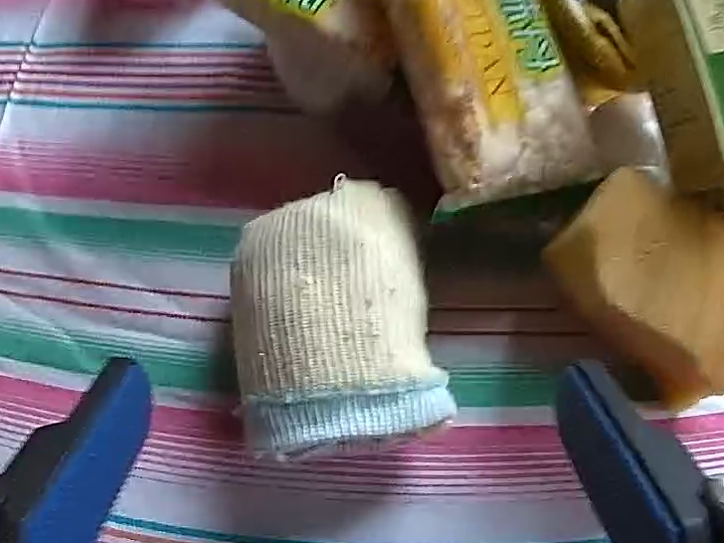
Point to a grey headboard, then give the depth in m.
Grey headboard not found.

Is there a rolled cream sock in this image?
Yes.

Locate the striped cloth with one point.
(88, 255)

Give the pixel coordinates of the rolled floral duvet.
Not in frame.

